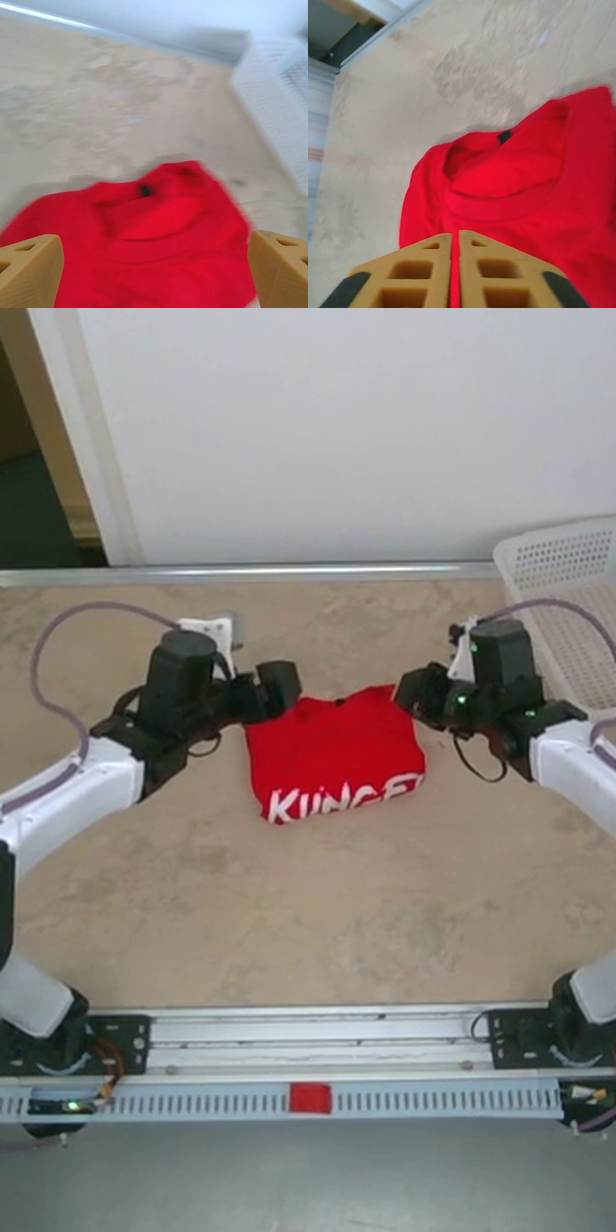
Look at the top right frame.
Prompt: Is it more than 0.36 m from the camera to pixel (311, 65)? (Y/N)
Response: Y

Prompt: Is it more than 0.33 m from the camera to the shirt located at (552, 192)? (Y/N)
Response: N

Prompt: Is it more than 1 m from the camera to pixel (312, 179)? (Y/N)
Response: N

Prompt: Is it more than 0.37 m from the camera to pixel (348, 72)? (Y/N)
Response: Y

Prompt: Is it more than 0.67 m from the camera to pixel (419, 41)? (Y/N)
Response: N

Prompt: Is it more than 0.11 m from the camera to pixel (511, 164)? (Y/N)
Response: Y

